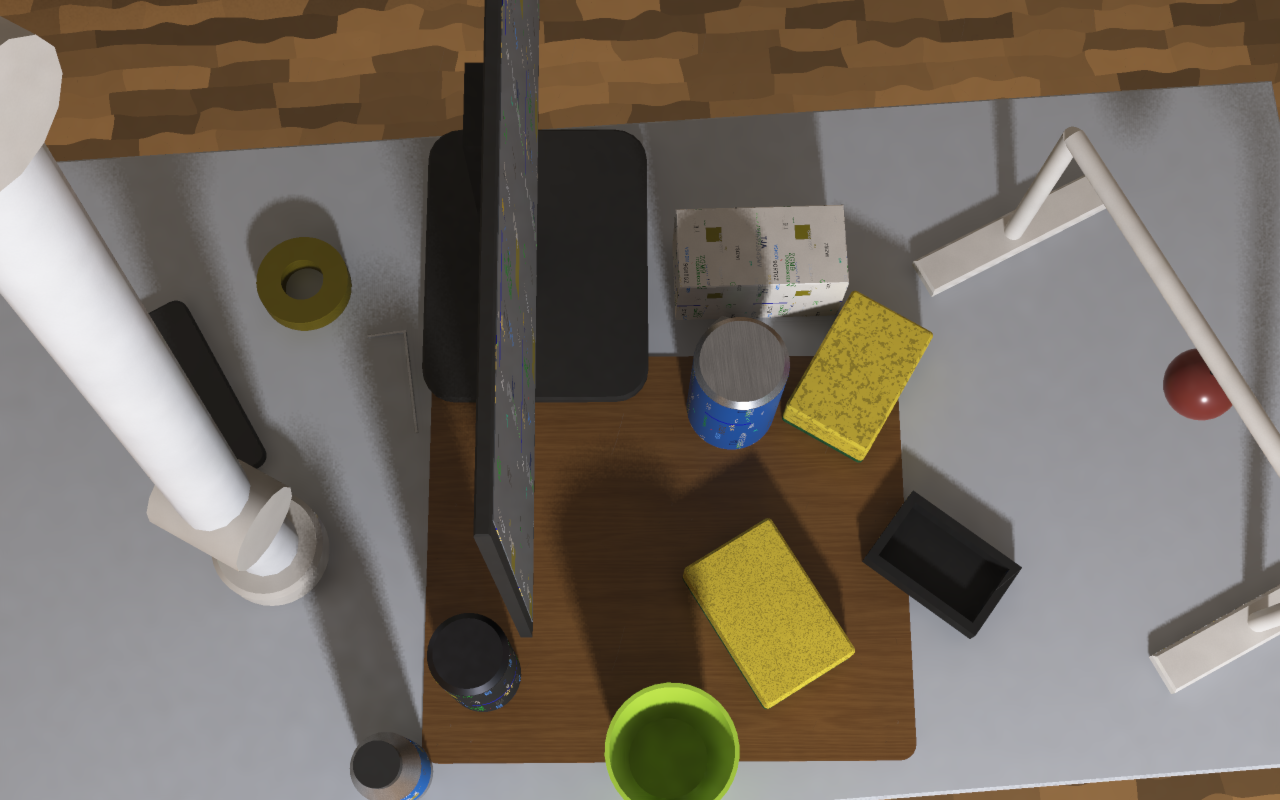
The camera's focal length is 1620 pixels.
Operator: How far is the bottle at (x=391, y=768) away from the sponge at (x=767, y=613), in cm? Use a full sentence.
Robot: Going straight from the bottle at (x=391, y=768) to the sponge at (x=767, y=613) covers 28.6 cm.
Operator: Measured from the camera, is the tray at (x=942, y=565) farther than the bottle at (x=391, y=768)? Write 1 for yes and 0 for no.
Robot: 1
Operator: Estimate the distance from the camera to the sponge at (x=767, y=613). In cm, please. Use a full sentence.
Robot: The estimated depth of the sponge at (x=767, y=613) from the camera is 114.3 cm.
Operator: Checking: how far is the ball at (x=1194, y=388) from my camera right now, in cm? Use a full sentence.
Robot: The distance from the camera to the ball at (x=1194, y=388) is 105.7 cm.
